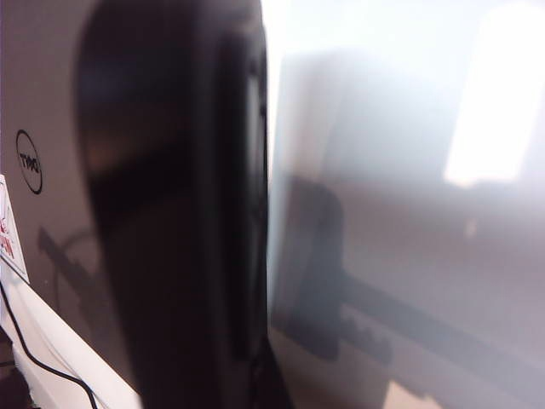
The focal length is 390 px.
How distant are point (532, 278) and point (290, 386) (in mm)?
98

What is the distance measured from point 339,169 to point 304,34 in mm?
40

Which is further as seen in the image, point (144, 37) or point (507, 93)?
point (144, 37)

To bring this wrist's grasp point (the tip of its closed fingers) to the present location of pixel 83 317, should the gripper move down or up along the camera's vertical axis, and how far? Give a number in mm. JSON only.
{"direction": "down", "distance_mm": 38}

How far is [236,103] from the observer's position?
12.5 cm

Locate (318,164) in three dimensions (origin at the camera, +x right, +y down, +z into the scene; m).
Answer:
(0.013, -0.012, 0.118)

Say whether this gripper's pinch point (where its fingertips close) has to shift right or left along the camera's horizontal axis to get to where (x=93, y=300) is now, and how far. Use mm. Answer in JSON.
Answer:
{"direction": "left", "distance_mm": 102}

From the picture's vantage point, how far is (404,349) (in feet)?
0.367

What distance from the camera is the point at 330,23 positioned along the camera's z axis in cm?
10.5

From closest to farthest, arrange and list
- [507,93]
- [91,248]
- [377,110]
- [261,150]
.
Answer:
[507,93] < [377,110] < [261,150] < [91,248]

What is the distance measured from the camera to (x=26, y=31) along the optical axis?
0.204m

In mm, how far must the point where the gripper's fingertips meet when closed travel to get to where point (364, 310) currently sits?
43

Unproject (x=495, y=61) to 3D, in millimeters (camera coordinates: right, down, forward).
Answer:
(46, -30, 82)

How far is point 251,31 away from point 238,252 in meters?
0.072

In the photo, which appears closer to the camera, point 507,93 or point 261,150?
point 507,93

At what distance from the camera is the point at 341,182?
0.114 meters

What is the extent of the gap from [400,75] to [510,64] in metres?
0.024

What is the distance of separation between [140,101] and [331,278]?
3.86 inches

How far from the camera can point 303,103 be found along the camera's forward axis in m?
0.117

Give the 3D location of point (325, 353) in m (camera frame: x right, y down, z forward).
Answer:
(0.017, 0.052, 0.134)

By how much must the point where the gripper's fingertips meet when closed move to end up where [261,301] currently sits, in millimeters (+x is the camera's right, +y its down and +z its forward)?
(3, -1, 48)

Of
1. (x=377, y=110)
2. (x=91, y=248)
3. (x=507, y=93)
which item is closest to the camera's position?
(x=507, y=93)

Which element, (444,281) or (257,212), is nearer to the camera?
(444,281)

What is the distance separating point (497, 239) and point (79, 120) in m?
0.184

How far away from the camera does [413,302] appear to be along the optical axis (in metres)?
0.107

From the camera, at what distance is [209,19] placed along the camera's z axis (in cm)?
12.0

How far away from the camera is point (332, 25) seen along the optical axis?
0.105 metres
